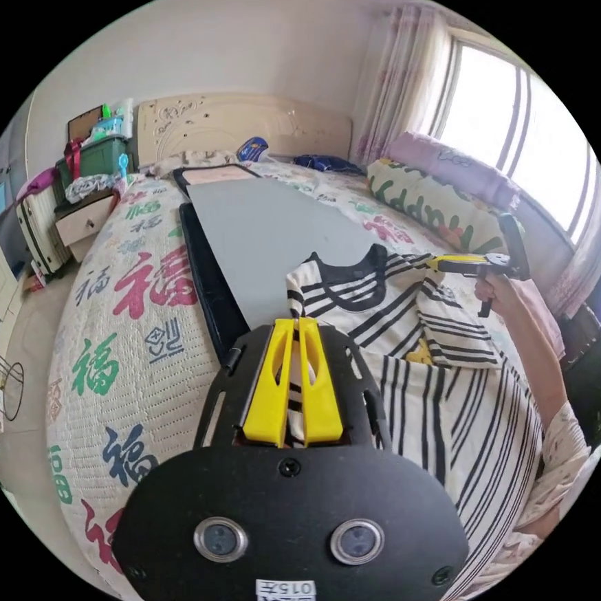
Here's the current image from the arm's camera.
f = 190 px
From where the picture was taken, the point at [244, 206] is about 618 millimetres away.
From where the picture was taken, the point at [344, 157] is about 1926 millimetres away.
From where the picture was taken, the point at [134, 243] is about 432 millimetres away.
